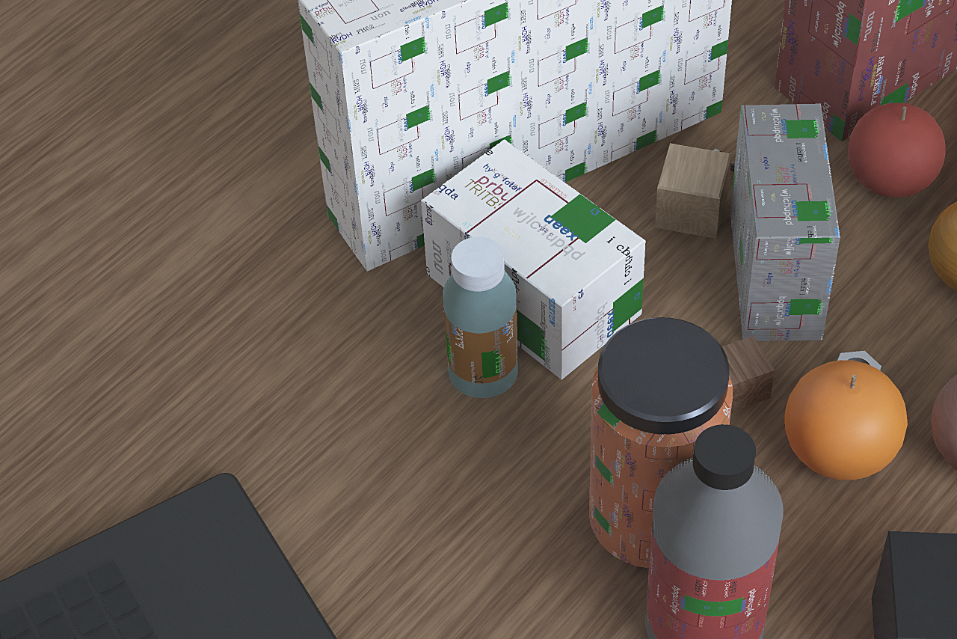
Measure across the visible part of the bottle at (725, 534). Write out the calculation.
True size ≈ 6.4 cm
Edges: (651, 529), (779, 538)
Apparent size = √((779 - 651)² + (538 - 529)²) = 128 px
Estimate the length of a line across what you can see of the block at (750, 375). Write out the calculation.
True size ≈ 3.9 cm
Edges: (745, 339), (754, 403)
Apparent size = √((754 - 745)² + (403 - 339)²) = 65 px
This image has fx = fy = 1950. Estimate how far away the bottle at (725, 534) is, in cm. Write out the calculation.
Distance from the camera = focal length · true size / apparent size = 1950 · 6.4 / 128 = 97.5 cm
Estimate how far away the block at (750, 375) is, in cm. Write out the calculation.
Distance from the camera = focal length · true size / apparent size = 1950 · 3.9 / 65 = 117.0 cm
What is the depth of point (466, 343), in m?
1.14
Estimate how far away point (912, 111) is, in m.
1.24
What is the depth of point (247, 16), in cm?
140.0
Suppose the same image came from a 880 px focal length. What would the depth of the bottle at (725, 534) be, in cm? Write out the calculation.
Distance from the camera = focal length · true size / apparent size = 880 · 6.4 / 128 = 44.0 cm
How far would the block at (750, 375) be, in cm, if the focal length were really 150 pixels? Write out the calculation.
Distance from the camera = focal length · true size / apparent size = 150 · 3.9 / 65 = 9.0 cm
